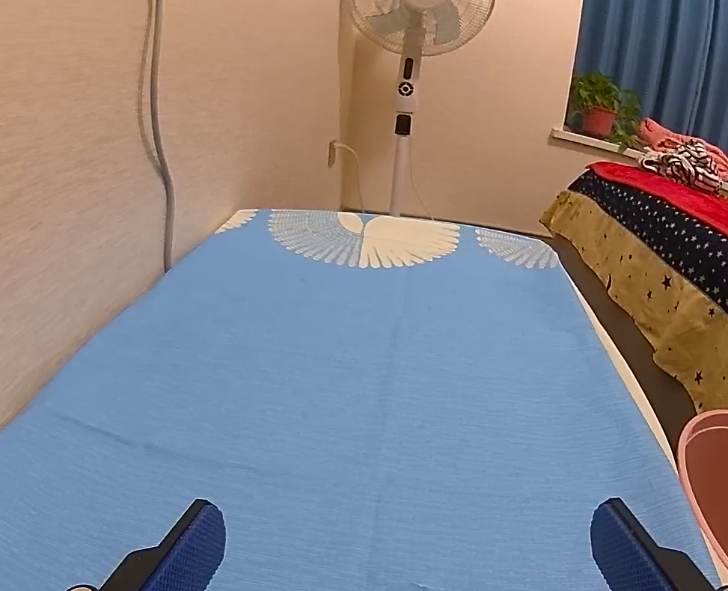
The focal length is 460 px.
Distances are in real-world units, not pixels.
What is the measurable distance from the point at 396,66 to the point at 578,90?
0.757m

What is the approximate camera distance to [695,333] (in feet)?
1.777

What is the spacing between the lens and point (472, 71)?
1.483 metres

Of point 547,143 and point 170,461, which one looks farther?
point 547,143

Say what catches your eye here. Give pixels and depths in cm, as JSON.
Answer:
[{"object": "blue woven cloth", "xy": [380, 409], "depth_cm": 30.3}]

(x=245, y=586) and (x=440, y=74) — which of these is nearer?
(x=245, y=586)

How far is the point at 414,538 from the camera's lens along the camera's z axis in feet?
0.681

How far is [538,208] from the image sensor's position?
1.676 metres

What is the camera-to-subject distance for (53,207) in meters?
0.291

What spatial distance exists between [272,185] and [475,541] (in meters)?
0.783

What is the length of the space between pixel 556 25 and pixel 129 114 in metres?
1.578

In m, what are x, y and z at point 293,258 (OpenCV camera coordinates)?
(-0.084, -0.045, 0.549)

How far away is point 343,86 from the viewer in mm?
1417

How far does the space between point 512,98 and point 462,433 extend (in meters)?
1.544

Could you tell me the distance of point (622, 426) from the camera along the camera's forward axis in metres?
0.279

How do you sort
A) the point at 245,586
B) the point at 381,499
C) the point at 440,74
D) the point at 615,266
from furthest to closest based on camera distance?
the point at 440,74
the point at 615,266
the point at 381,499
the point at 245,586

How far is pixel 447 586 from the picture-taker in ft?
0.593

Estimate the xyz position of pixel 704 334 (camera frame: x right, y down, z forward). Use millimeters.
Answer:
(478, 36, 523)
